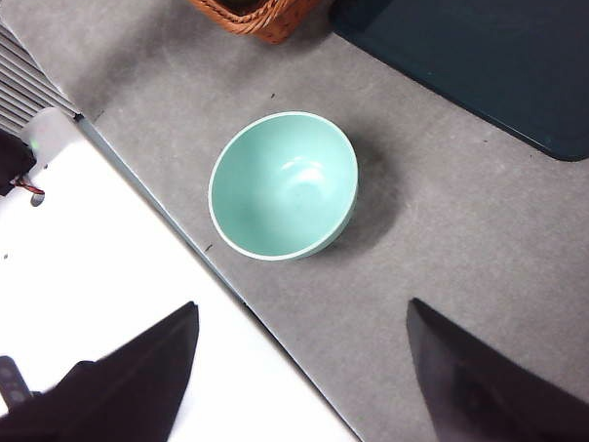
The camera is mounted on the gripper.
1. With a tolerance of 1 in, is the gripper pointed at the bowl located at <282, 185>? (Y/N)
N
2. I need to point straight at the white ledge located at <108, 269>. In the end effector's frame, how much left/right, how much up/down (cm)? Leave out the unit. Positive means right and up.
(-18.6, -13.6)
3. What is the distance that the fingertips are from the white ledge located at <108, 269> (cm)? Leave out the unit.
35.4
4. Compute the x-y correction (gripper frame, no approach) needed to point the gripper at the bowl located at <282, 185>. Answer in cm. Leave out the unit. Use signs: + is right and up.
(-1.8, -4.8)
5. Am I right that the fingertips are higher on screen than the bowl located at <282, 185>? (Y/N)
N
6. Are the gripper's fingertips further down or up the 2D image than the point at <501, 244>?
down
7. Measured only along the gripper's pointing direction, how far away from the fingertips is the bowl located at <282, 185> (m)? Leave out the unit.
0.260
